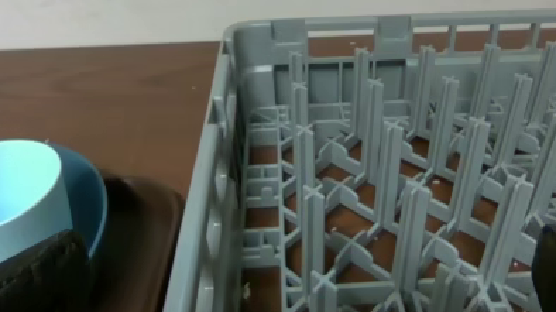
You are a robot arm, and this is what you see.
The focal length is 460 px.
Q1. Suppose the image is mirrored across its vertical midline. Is the brown tray at x=146, y=205 then left or right of centre?
A1. right

Q2. Of two statements, 'the blue plate at x=86, y=192 is left of the centre' and 'the blue plate at x=86, y=192 is right of the centre', which is true, the second or the first?
A2. the first

